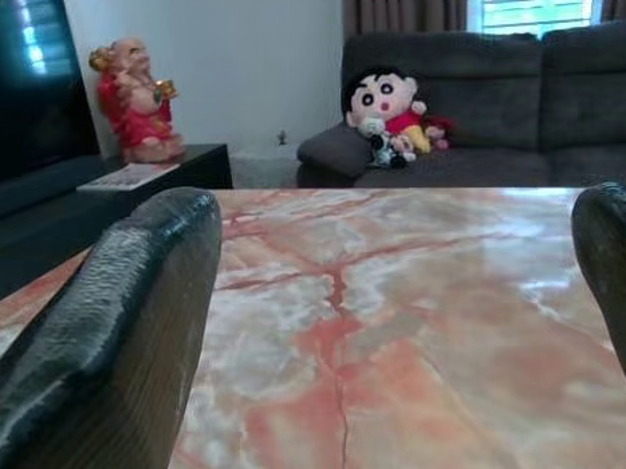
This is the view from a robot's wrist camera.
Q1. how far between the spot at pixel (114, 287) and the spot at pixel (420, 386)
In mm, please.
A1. 333 millimetres

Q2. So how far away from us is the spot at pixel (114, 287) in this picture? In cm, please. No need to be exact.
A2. 6 centimetres

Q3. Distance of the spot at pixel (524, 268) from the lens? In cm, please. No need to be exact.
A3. 52 centimetres

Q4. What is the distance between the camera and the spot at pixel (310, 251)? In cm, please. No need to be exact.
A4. 61 centimetres

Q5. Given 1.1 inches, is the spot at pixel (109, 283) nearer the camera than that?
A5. no

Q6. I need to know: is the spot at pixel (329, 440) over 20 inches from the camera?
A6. no

